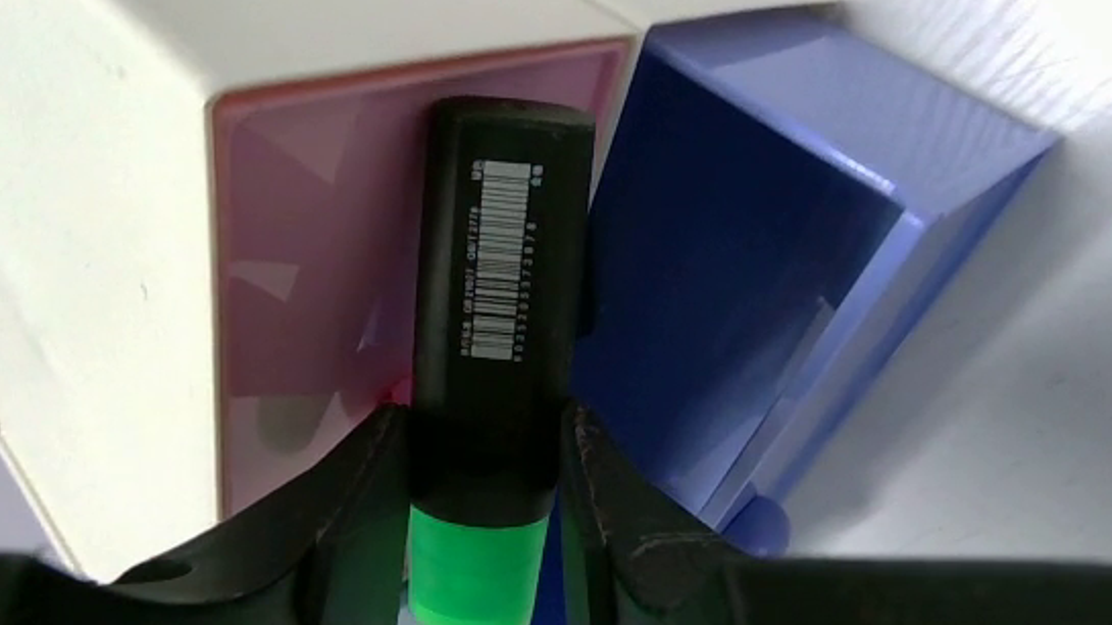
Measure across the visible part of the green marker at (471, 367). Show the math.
Physical span: about 2.5 cm
Edges: (414, 362), (568, 377)
Apparent span = sqrt((568 - 414)^2 + (377 - 362)^2) = 155 px
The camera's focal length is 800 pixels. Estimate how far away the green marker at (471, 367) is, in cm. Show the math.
Depth = focal length * physical span / apparent span = 800 * 2.5 / 155 = 12.9 cm
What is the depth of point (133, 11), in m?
0.099
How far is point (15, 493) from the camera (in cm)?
60.7
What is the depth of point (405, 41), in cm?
10.9
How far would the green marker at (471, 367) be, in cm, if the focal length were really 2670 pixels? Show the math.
Depth = focal length * physical span / apparent span = 2670 * 2.5 / 155 = 43.1 cm
